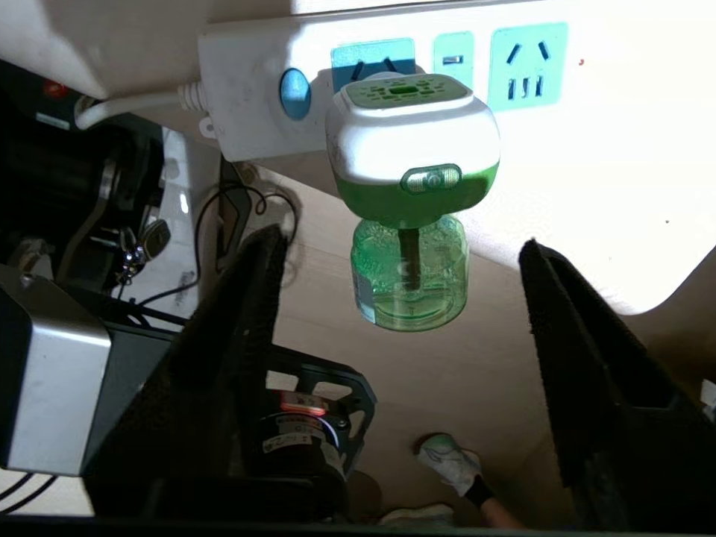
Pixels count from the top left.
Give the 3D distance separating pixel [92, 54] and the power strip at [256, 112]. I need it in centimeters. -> That's roughly 8.0 cm.
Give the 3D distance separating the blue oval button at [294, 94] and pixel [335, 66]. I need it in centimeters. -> That's roughly 2.0 cm.
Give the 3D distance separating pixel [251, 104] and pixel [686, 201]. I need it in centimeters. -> That's roughly 27.0 cm.
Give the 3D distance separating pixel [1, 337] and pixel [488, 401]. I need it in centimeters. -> That's roughly 136.3 cm.
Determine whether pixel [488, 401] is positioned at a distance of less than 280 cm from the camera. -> Yes
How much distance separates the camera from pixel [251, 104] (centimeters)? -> Roughly 19.9 cm from the viewpoint.
